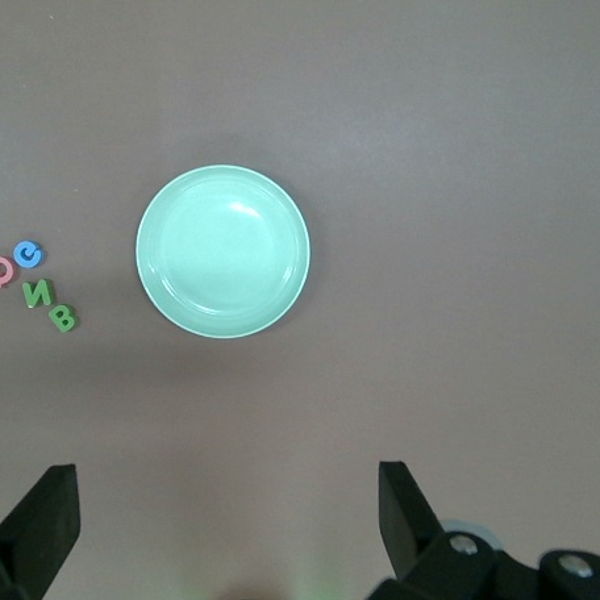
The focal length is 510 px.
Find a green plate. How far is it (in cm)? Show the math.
Location: (223, 238)
Edges: (137, 251), (309, 251)
Span in pixels = 309 − 137 = 172 px
Actual span ≈ 19.7 cm
Distance from the camera = focal length × actual span ÷ span in pixels = 510 × 19.7 ÷ 172 = 58.4 cm
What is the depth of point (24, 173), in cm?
59.4
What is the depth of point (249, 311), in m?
0.60
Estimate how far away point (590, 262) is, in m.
0.60
